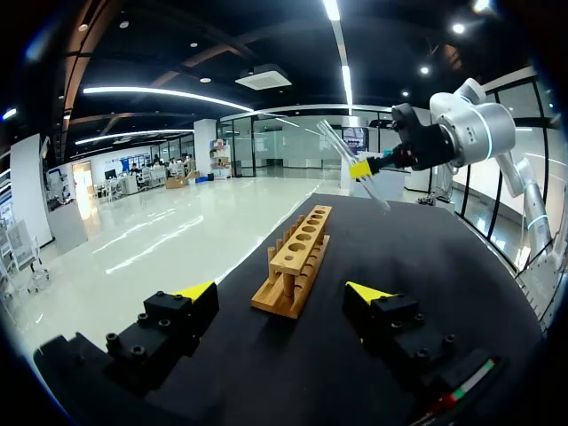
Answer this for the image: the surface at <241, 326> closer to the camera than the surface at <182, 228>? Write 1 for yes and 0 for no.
1

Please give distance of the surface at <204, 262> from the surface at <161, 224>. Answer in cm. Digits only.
175

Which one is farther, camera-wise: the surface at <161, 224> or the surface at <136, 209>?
surface at <136, 209>

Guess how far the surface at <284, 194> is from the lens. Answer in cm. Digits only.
410

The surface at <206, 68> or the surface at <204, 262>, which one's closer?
surface at <204, 262>

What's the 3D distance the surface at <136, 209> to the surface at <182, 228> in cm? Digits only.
237

